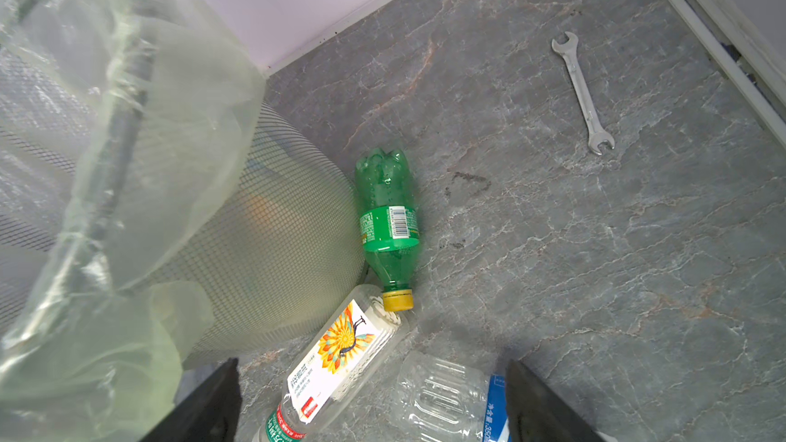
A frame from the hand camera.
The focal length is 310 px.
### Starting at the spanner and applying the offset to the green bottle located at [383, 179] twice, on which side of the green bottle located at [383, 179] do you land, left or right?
Left

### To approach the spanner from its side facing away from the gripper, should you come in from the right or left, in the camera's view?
Right

